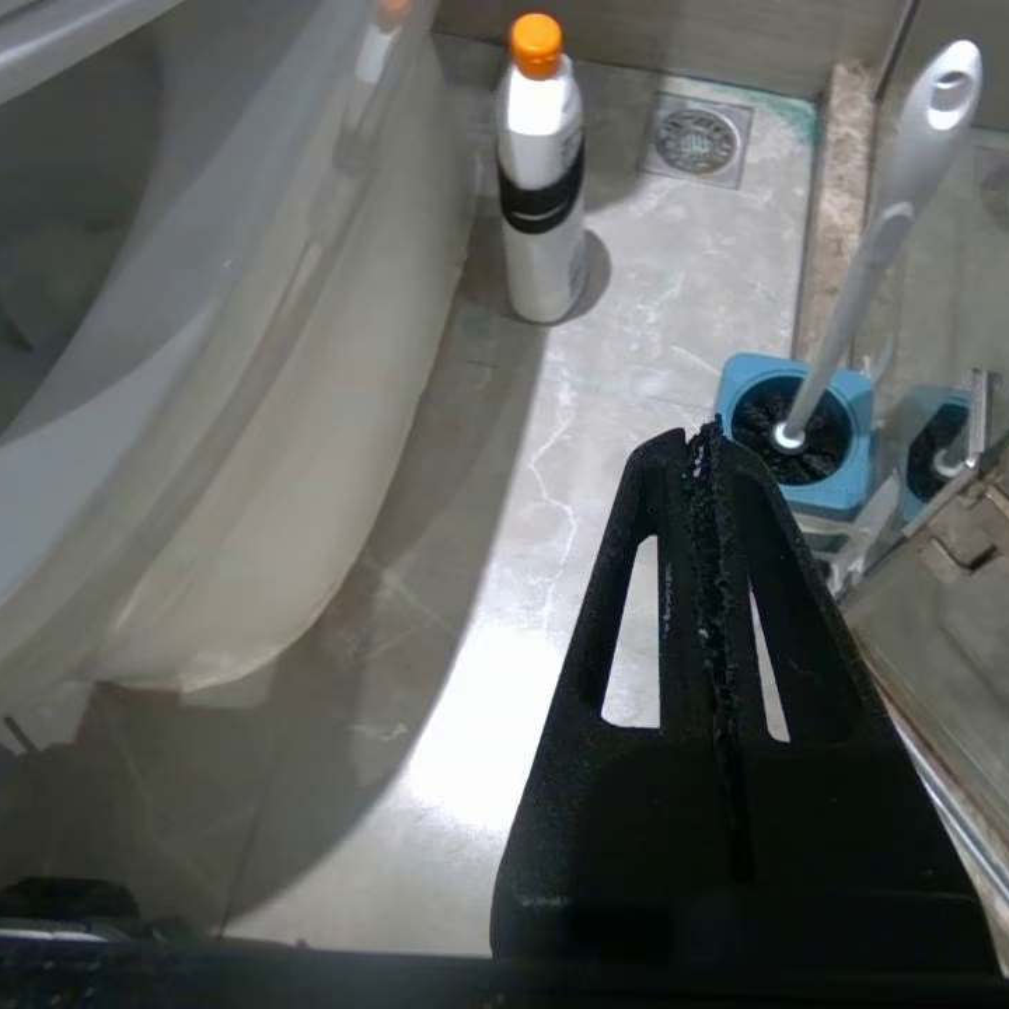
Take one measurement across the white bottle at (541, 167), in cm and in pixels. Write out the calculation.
True size ≈ 5.3 cm
Edges: (498, 169), (585, 166)
Size in pixels = √((585 - 498)² + (169 - 166)²) = 87 px
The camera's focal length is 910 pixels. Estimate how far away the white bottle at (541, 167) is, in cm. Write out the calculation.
Distance from the camera = focal length × true size / size in pixels = 910 × 5.3 / 87 = 55.4 cm
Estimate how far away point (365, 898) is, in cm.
55.7
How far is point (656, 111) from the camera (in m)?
0.744
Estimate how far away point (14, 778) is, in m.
0.575
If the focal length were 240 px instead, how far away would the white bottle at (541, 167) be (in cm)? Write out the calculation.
Distance from the camera = focal length × true size / size in pixels = 240 × 5.3 / 87 = 14.6 cm
